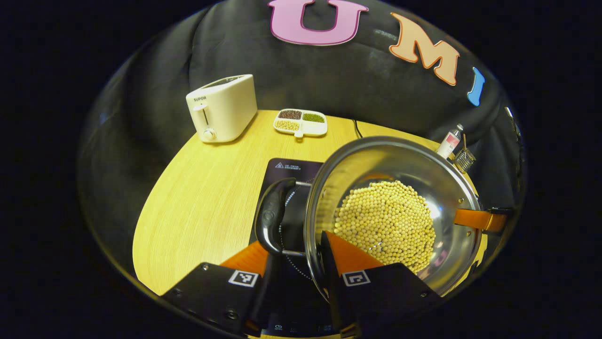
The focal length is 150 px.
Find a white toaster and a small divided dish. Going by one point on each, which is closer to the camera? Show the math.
White toaster: at (223, 108), depth ≈ 23.9 cm
Small divided dish: at (301, 121), depth ≈ 38.0 cm
Depths: 23.9 < 38.0
Answer: white toaster
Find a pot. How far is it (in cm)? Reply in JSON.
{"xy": [391, 212], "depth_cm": 17.7}
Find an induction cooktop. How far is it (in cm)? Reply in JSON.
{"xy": [291, 169], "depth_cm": 24.0}
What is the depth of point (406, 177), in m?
0.202
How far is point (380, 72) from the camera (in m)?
0.308
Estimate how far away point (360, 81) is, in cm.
34.8
